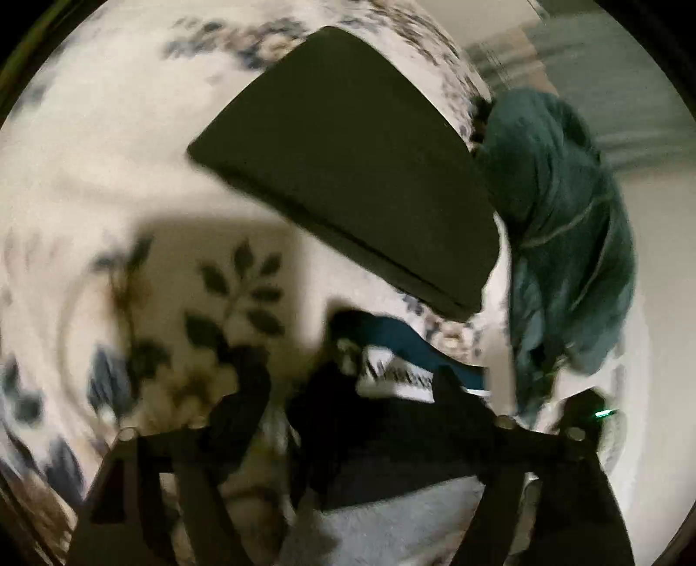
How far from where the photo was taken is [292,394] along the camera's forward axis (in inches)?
7.44

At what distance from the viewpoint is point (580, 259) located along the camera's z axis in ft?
1.494

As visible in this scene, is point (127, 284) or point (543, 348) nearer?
point (127, 284)

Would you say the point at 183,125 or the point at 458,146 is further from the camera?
the point at 458,146

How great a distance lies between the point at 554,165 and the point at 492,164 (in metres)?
0.152

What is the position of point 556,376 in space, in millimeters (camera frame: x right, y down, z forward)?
(523, 220, 513)

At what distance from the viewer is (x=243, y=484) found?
0.146m

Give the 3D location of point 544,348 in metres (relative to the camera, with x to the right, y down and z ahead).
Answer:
(0.438, 0.131, 0.485)

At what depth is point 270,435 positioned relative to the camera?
169 millimetres

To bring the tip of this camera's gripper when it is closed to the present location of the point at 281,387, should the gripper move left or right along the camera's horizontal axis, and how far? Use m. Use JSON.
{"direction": "left", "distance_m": 0.052}

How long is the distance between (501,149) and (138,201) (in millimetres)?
527

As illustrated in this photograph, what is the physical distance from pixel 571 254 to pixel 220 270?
2.106 ft

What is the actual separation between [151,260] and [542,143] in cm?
62.1

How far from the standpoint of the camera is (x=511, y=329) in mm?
439

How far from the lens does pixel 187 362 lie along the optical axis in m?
0.144

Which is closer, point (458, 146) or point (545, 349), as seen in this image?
point (458, 146)

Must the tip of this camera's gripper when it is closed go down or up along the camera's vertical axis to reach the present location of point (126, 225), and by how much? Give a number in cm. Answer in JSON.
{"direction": "up", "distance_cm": 7.7}

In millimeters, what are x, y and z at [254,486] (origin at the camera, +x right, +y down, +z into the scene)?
(-73, 146, 150)

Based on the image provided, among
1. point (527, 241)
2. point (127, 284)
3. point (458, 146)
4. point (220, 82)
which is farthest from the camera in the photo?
point (527, 241)

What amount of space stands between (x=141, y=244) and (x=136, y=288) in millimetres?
29

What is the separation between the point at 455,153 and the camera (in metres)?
0.307

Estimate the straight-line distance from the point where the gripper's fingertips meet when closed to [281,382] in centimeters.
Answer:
8.2

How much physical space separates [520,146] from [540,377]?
0.497 meters

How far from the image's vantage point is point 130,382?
11.6cm

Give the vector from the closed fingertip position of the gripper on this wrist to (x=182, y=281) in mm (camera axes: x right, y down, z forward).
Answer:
(-110, -41, 19)

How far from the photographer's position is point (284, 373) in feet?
0.619

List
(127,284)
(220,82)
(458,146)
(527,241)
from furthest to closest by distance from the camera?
(527,241), (458,146), (220,82), (127,284)
